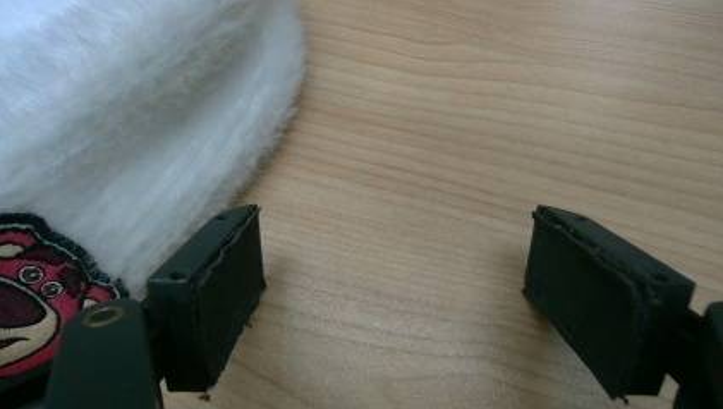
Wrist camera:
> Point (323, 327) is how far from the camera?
9.7 centimeters
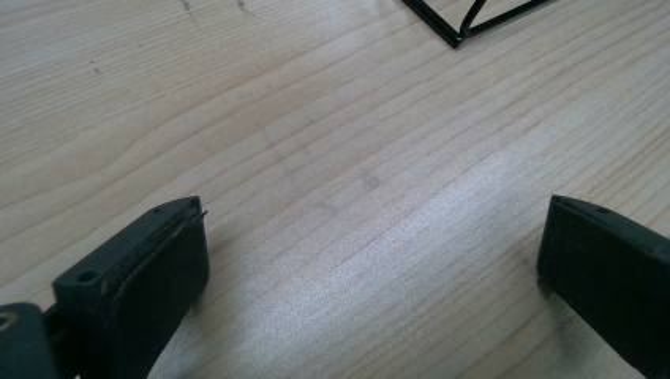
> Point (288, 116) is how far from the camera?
12.3 centimeters
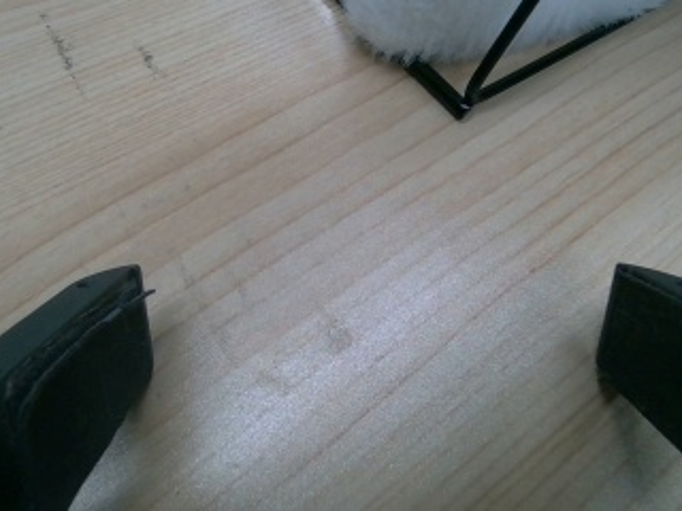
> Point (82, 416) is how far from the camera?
6.5 centimeters
